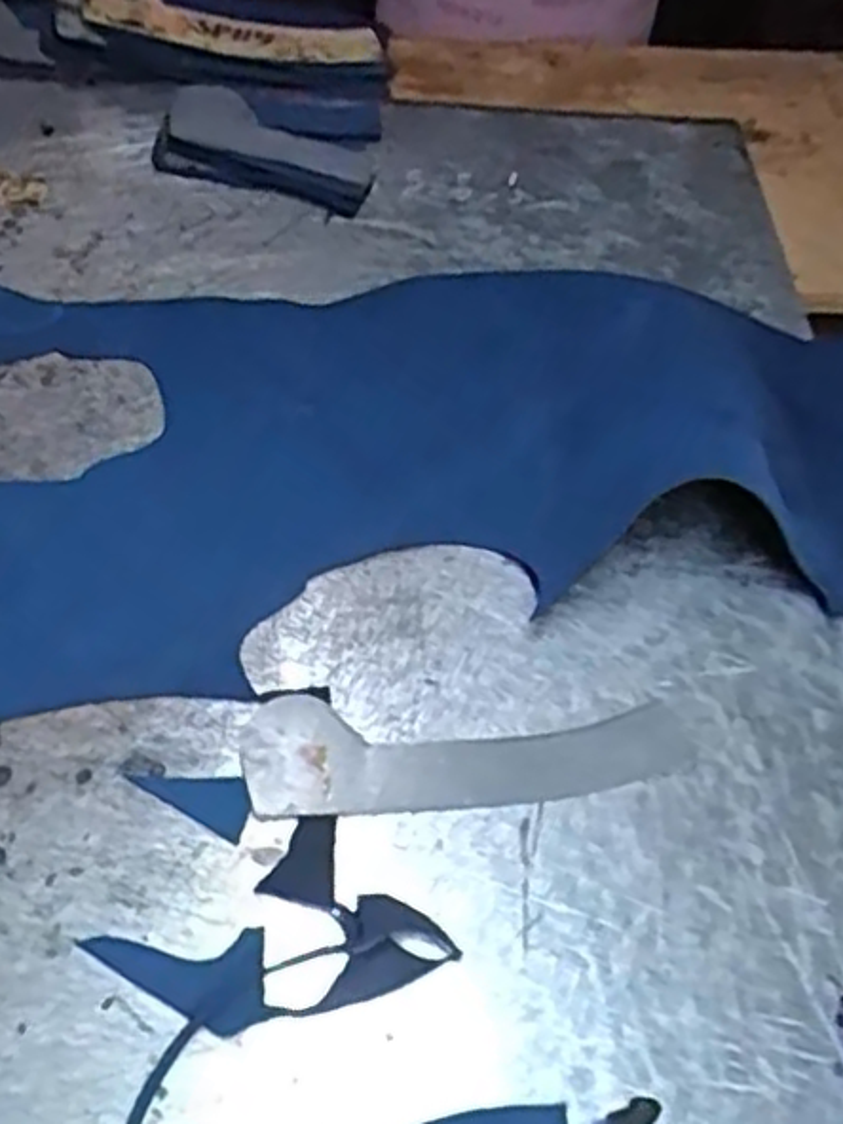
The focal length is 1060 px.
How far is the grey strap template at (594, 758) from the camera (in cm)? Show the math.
Edges: (240, 758), (689, 740)
Actual size ≈ 20.6 cm
Size in the image = √((689 − 240)² + (758 − 740)²) = 449 px
Distance from the camera = focal length × actual size / size in the image = 1060 × 20.6 / 449 = 48.6 cm
